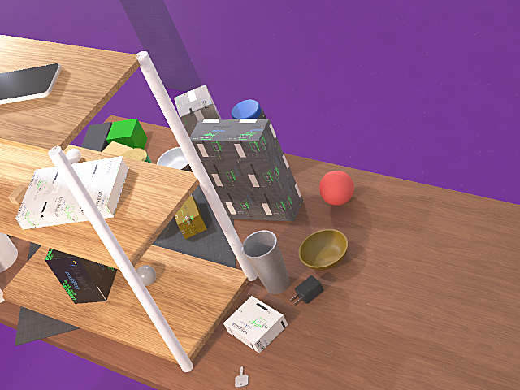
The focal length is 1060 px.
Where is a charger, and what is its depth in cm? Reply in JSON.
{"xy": [308, 290], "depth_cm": 187.2}
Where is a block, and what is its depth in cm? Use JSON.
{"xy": [127, 133], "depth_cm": 232.6}
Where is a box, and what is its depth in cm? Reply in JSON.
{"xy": [248, 169], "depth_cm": 197.4}
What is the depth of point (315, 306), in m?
1.875
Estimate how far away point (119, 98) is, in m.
3.890
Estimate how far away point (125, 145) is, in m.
2.339
